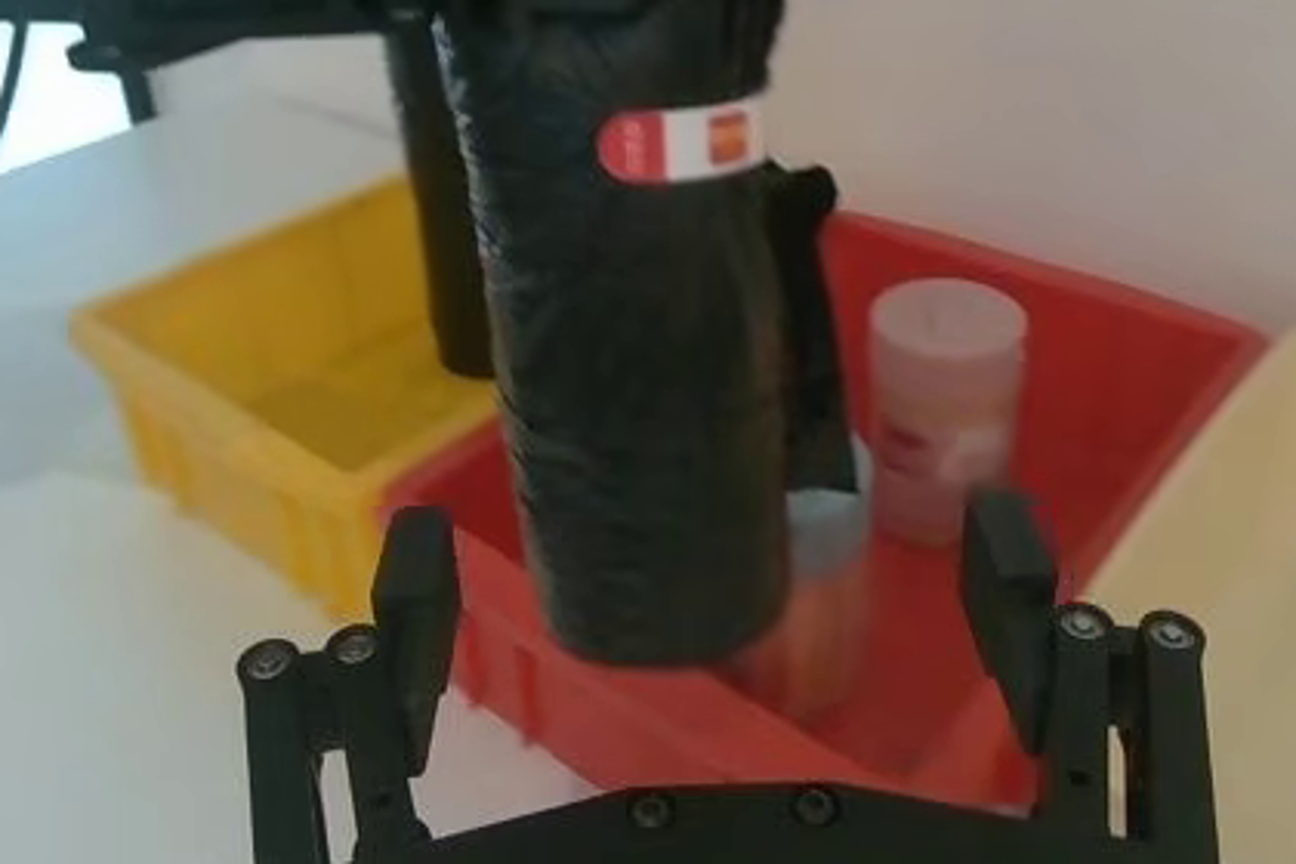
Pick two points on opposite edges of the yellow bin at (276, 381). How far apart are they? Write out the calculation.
Real span ≈ 12.3 cm
Edges: (161, 487), (443, 370)
Span in the image = sqrt((443 - 161)^2 + (487 - 370)^2) = 305 px
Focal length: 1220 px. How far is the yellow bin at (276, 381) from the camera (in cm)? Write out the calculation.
Distance from the camera = focal length * real span / span in the image = 1220 * 12.3 / 305 = 49.2 cm
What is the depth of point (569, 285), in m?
0.19
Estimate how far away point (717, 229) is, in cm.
18.9
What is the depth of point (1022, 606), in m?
0.16
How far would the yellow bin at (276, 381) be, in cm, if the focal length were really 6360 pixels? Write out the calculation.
Distance from the camera = focal length * real span / span in the image = 6360 * 12.3 / 305 = 256.5 cm
